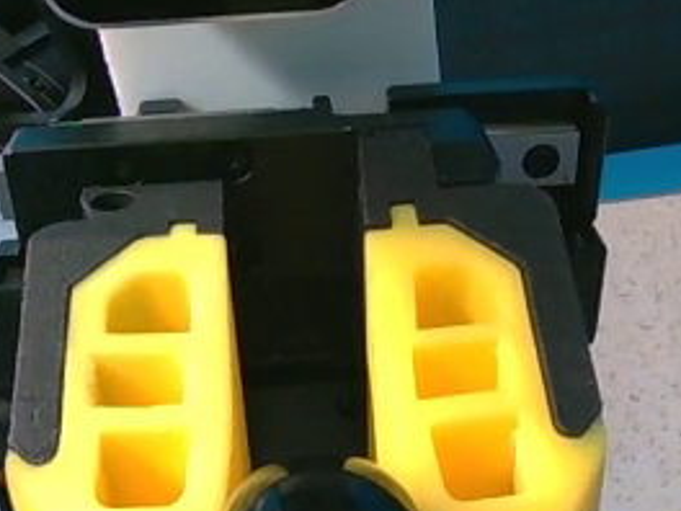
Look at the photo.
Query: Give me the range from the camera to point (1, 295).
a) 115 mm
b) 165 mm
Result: b
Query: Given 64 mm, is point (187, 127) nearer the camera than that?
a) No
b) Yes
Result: a
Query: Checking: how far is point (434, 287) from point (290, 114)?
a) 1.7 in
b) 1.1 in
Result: a
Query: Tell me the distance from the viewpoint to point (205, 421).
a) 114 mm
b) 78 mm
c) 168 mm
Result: a
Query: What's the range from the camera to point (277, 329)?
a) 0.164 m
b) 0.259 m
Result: a
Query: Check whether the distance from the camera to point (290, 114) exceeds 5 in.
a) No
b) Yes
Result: b
